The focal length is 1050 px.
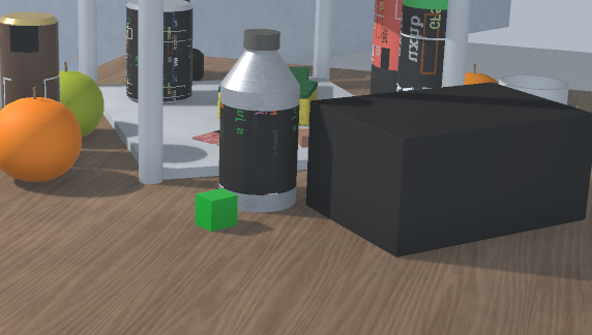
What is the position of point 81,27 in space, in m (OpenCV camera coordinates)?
(-0.250, -0.163, 1.221)

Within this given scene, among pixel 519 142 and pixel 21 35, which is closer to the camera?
pixel 519 142

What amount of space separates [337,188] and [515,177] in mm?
141

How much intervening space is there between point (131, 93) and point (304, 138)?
248 mm

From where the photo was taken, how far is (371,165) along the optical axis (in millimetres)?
800

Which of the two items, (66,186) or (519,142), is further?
(66,186)

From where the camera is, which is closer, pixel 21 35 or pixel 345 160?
pixel 345 160

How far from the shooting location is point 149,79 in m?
0.904

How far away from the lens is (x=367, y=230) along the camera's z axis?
814 mm

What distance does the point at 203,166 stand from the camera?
955 millimetres

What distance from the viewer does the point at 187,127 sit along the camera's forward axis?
108.3 cm

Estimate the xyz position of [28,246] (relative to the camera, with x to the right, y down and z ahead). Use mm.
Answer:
(-198, 58, 781)

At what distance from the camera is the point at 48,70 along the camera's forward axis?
3.144 ft

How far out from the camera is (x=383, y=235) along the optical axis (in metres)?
0.797

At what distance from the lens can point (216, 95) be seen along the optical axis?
1.225m

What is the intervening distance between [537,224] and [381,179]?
0.152 meters

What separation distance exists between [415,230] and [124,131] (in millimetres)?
385

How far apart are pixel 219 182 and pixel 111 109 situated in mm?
302

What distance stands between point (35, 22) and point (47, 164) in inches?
5.39

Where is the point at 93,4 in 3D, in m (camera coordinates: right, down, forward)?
(-0.234, -0.189, 1.217)

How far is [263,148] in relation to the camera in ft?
2.805
